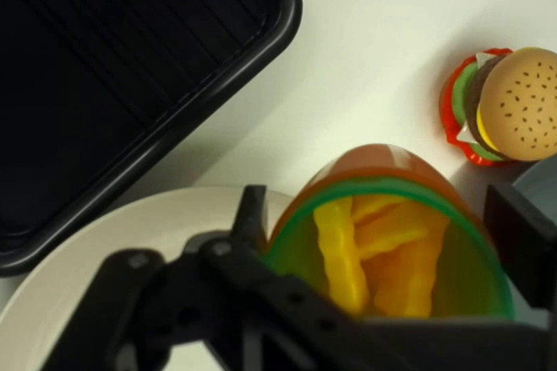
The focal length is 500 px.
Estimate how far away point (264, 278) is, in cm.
10.1
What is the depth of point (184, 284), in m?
0.114
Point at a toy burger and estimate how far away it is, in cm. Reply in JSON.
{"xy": [513, 92], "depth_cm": 28.3}
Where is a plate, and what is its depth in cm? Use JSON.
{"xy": [153, 224], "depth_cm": 27.2}
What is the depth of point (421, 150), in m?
0.336
